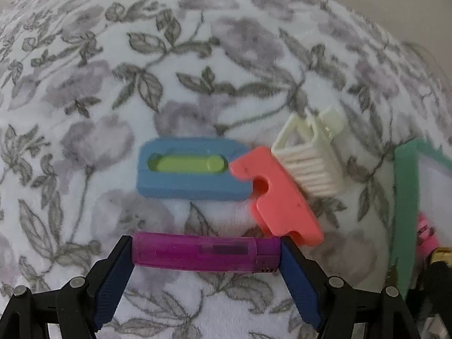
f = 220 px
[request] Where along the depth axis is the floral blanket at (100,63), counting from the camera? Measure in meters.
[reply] 0.120 meters.
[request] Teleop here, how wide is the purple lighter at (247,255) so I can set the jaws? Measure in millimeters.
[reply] 16 millimeters.
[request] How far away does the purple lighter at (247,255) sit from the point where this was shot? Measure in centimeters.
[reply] 9.3 centimeters.
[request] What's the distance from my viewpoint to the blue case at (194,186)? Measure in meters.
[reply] 0.098 meters.
